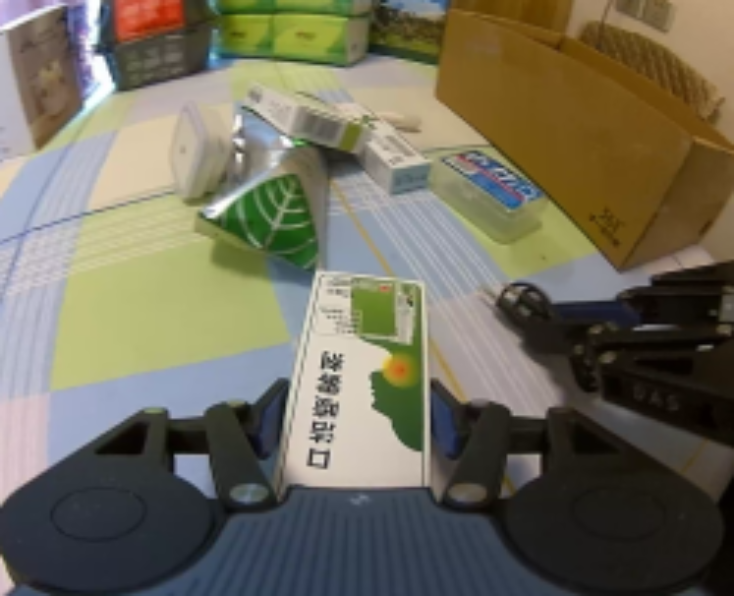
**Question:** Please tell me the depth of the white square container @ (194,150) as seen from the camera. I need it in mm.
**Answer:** Approximately 232 mm

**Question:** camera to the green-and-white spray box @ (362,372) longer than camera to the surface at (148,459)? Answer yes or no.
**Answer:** Yes

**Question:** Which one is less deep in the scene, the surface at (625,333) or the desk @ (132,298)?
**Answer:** The surface at (625,333)

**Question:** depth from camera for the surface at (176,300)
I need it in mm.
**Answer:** Approximately 200 mm

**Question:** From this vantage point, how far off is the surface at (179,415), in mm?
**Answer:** Approximately 156 mm

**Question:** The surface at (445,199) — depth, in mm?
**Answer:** Approximately 285 mm

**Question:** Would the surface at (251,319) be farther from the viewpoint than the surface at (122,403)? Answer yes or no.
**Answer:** Yes

